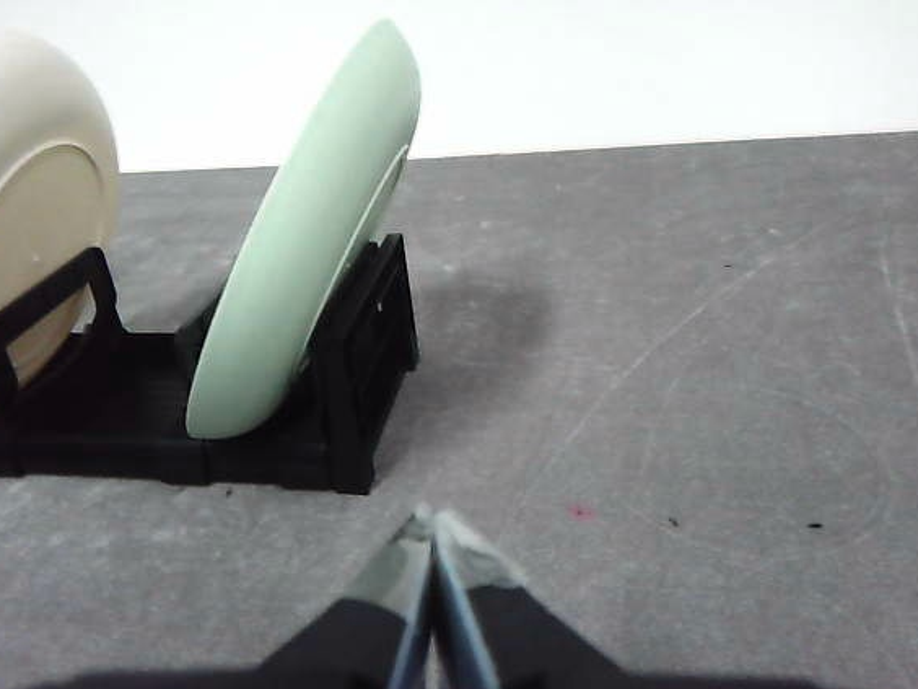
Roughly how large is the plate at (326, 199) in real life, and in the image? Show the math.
Physical size ≈ 17.3 cm
Opposite edges: (197, 437), (409, 50)
Apparent size = √((409 − 197)² + (437 − 50)²) = 441 px
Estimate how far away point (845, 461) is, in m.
0.313
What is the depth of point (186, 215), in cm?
67.4
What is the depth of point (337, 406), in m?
0.307
